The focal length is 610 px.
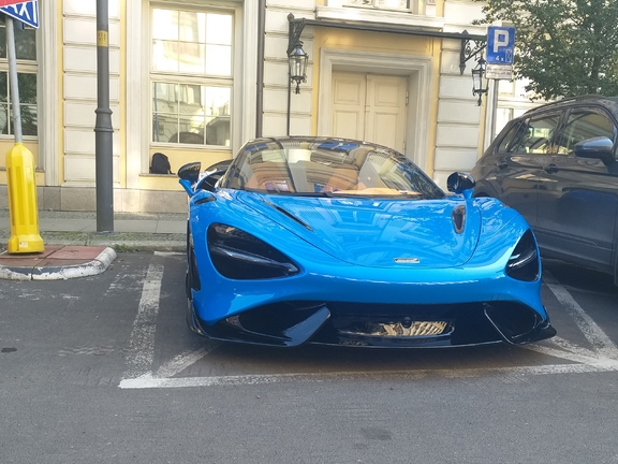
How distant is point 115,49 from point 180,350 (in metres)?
7.39

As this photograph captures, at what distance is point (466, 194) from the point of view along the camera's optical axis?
14.8ft

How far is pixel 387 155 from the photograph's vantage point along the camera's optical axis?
4.89 meters

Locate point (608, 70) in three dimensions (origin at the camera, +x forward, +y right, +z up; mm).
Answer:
(8316, 4074, 2194)

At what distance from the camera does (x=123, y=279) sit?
17.9 feet

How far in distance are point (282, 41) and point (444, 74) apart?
2947 mm

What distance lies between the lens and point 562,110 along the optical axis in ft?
18.7

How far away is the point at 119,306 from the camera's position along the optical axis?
15.0 feet

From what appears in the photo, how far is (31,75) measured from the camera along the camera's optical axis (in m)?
9.88

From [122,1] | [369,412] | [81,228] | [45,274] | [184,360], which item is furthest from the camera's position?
[122,1]

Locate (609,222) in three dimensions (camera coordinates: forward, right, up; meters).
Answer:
(4.81, 2.36, 0.07)

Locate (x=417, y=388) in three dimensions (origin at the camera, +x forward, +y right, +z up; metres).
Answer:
(3.11, 0.56, -0.80)

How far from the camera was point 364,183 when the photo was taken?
4.39 meters

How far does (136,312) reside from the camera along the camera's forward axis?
4.47 m

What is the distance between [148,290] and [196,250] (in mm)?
1830

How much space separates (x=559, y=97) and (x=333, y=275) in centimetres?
814

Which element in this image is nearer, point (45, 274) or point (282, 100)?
point (45, 274)

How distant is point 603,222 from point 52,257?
4956mm

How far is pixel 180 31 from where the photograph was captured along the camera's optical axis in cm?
1033

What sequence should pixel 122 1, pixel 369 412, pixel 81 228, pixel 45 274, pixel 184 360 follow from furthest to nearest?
pixel 122 1, pixel 81 228, pixel 45 274, pixel 184 360, pixel 369 412

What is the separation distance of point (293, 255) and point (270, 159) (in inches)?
61.8

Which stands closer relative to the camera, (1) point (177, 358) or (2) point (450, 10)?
(1) point (177, 358)

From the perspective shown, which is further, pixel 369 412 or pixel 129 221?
pixel 129 221
